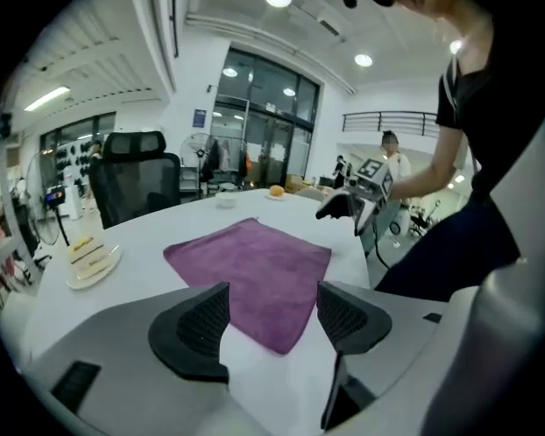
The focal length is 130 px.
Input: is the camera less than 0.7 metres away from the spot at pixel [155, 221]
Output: yes
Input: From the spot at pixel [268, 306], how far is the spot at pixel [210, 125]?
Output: ~3.89 metres
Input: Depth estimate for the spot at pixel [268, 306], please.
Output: ~0.18 metres
